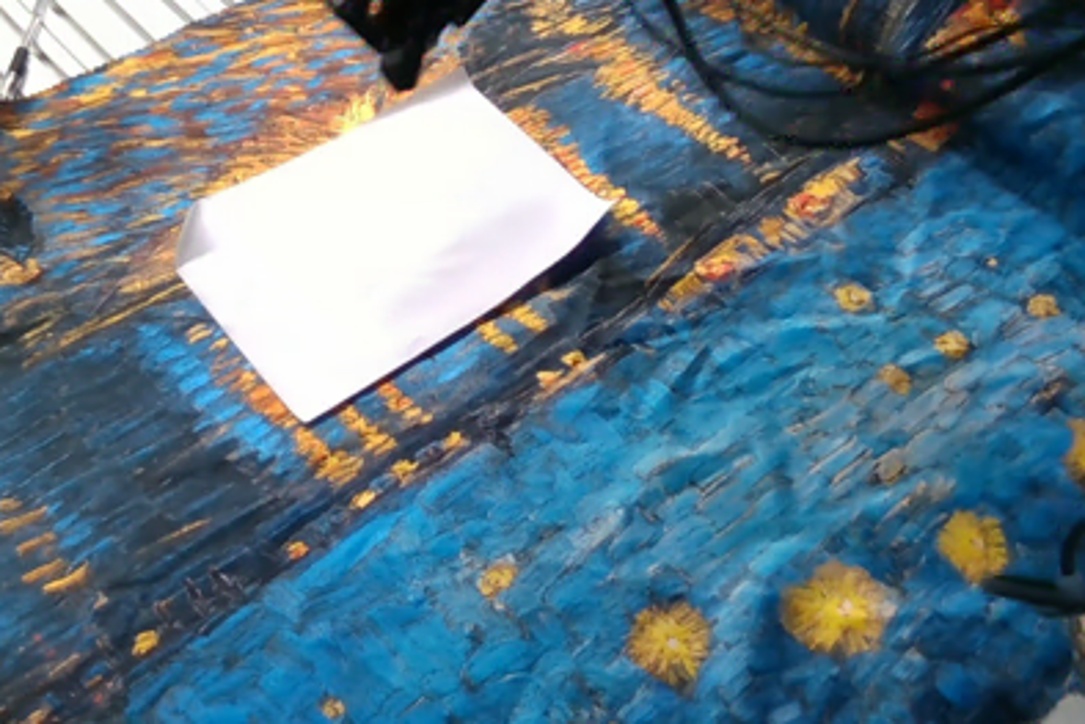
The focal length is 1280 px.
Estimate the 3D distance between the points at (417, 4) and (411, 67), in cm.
5.9
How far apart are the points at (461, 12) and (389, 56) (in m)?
0.047
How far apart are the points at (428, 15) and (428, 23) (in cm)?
0.5
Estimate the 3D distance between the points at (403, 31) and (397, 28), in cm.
0.3
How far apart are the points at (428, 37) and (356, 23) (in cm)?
5.7
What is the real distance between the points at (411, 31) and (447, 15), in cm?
2.8
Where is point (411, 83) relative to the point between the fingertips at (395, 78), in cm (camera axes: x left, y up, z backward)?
-1.0, -0.5, 0.7
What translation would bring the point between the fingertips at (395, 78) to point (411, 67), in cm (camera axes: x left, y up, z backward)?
-1.0, 0.3, 1.9
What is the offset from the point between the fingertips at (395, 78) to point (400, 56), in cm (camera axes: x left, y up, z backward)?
-0.4, 0.7, 2.8
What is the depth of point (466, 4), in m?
0.712
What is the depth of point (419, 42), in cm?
72.2
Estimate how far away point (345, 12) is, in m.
0.660
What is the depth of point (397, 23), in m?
0.697
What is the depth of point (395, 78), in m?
0.739
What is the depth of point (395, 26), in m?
0.703
